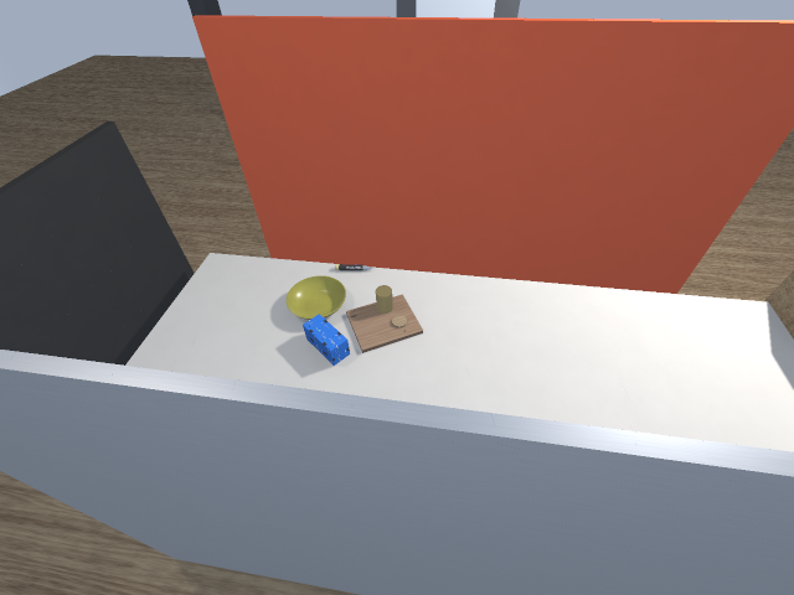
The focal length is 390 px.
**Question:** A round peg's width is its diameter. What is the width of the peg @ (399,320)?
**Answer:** 1.5 inches

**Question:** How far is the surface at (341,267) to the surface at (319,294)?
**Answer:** 4.4 inches

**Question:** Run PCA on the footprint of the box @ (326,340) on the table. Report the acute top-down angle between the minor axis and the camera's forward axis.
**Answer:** 46 degrees

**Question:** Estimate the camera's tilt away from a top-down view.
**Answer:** 44 degrees

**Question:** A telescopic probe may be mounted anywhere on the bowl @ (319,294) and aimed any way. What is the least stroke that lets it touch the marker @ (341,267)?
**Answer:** 2.6 inches

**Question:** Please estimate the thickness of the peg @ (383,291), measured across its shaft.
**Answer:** 1.7 inches

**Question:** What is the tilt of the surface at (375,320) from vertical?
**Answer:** 90 degrees

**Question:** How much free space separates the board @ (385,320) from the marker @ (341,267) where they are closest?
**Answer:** 5.2 inches

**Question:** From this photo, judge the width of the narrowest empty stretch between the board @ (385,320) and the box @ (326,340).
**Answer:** 1.1 inches

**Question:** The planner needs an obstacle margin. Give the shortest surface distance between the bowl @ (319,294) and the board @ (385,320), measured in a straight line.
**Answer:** 0.7 inches

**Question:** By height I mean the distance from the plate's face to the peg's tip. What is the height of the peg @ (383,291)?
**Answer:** 2.5 inches

